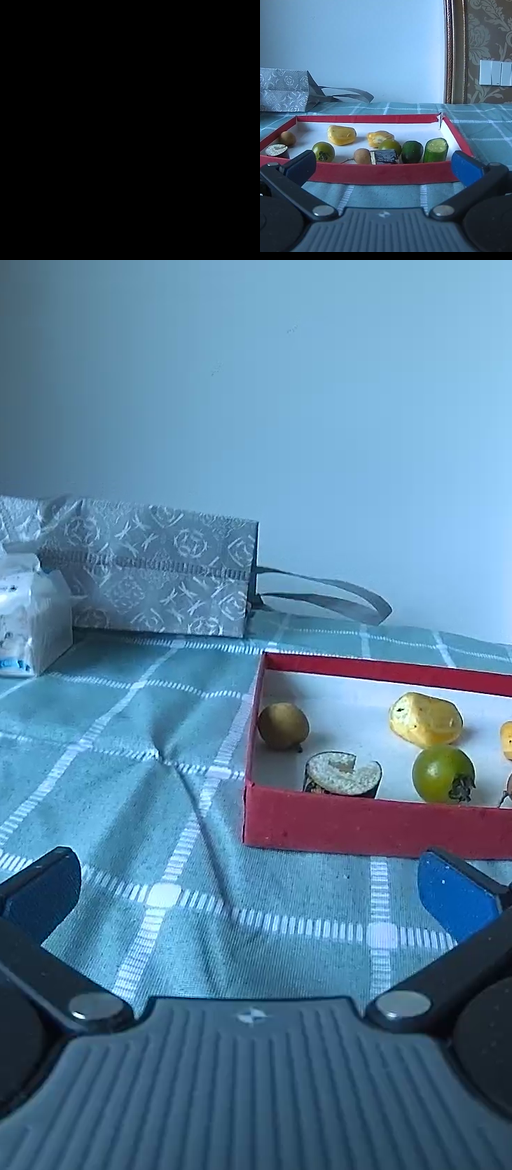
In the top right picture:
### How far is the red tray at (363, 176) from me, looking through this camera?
9.7 inches

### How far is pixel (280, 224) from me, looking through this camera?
1.9 inches

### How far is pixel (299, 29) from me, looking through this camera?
29.6 inches

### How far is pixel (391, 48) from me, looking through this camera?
29.2 inches

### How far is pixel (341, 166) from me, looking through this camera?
9.5 inches

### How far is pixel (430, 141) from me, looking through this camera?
11.3 inches

